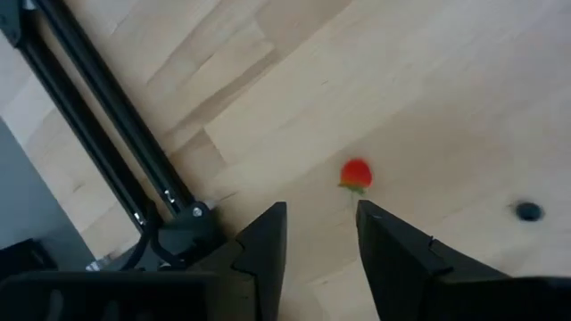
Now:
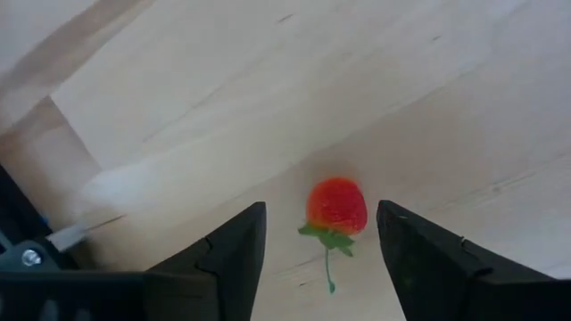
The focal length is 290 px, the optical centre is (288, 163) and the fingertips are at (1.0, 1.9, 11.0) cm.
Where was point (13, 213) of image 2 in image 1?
[181, 192]
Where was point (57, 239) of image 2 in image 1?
[206, 203]
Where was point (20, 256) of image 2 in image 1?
[191, 211]
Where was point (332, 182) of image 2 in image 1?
[353, 161]
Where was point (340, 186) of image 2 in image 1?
[357, 161]
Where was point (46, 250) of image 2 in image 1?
[204, 207]
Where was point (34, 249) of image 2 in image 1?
[199, 207]
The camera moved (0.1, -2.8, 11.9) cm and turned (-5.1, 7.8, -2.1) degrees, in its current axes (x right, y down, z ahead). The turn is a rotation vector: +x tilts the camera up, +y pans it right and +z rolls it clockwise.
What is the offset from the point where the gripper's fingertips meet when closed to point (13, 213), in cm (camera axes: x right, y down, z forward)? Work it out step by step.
Match in image 1: (181, 192)
Lens distortion: small
Without the rotation = (181, 192) rotated by (5.1, -7.8, 2.1) degrees = (133, 162)
Disparity in x = 133 - 13 = 120 px
Pixels from centre = 133 - 288 = -155 px
Depth = (focal length · move right - pixels from centre · move ahead) / disparity = (290 · 0.1 - (-155) · 11.9) / 120 = (29 - (-1844.5)) / 120 = 1873.5 / 120 = 15.6 cm
Right of the camera = (x - centre x) · depth / focal length = (13 - 288) · 15.6 / 290 = -14.8 cm
Down from the camera = (y - centre y) · depth / focal length = (213 - 163) · 15.6 / 290 = 2.7 cm
From the fingertips = (right, down, depth) - fingertips = (-14.8, 2.7, 15.6) - (1.0, 1.9, 11.0) = (-15.8, 0.8, 4.6) cm
Is that point where the fingertips would close? no
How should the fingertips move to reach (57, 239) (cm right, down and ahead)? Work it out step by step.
Match in image 1: (206, 203)
Lens distortion: small
Without the rotation = (206, 203) rotated by (5.1, -7.8, 2.1) degrees = (161, 174)
Disparity in x = 161 - 57 = 104 px
Pixels from centre = 161 - 288 = -127 px
Depth = (focal length · move right - pixels from centre · move ahead) / disparity = (290 · 0.1 - (-127) · 11.9) / 104 = (29 - (-1511.3)) / 104 = 1540.3 / 104 = 14.8 cm
Right of the camera = (x - centre x) · depth / focal length = (57 - 288) · 14.8 / 290 = -11.8 cm
Down from the camera = (y - centre y) · depth / focal length = (239 - 163) · 14.8 / 290 = 3.9 cm
From the fingertips = (right, down, depth) - fingertips = (-11.8, 3.9, 14.8) - (1.0, 1.9, 11.0) = (-12.8, 2.0, 3.8) cm
Is that point where the fingertips would close? no
